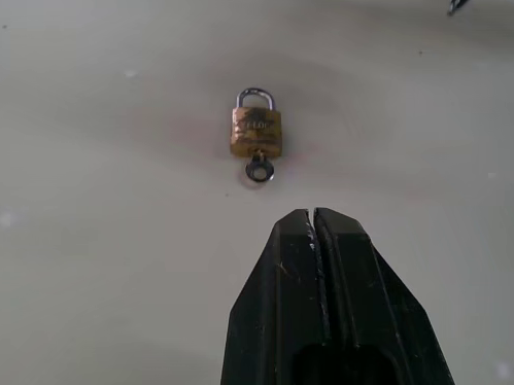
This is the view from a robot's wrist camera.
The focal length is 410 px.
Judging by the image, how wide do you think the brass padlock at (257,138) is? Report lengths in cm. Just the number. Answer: 2.2
